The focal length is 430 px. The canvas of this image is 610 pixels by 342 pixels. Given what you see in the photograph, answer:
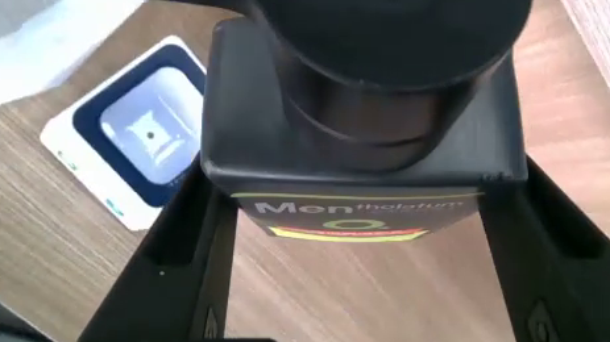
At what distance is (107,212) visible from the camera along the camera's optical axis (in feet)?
1.135

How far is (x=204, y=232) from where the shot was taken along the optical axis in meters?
0.091

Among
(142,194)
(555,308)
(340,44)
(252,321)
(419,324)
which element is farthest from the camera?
(419,324)

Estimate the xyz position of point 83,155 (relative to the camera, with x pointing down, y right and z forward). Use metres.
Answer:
(-0.010, -0.149, 0.291)

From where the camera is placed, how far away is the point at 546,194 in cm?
9.5

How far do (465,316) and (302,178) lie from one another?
0.539 m

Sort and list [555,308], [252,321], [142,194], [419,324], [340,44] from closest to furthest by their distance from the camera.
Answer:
[340,44]
[555,308]
[142,194]
[252,321]
[419,324]

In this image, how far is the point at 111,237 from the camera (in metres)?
0.347

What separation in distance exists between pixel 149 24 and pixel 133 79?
58mm

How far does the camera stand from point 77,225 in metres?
0.335

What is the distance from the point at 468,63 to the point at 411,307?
50.3 cm

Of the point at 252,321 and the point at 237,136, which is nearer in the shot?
the point at 237,136

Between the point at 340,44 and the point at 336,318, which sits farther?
the point at 336,318

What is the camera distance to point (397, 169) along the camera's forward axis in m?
0.084

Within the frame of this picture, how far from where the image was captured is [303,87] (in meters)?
0.062

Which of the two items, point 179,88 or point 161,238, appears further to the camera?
point 179,88

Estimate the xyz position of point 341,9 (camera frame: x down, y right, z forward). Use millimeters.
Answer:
(-21, 5, 56)

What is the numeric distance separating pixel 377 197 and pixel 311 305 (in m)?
0.369

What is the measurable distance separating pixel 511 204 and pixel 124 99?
0.269m

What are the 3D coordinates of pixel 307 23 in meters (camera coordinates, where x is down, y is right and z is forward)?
(-0.020, 0.000, 0.056)

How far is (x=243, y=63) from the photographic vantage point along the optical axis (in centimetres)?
9.3

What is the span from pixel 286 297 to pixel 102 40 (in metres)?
0.280

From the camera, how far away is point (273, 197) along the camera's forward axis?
99mm
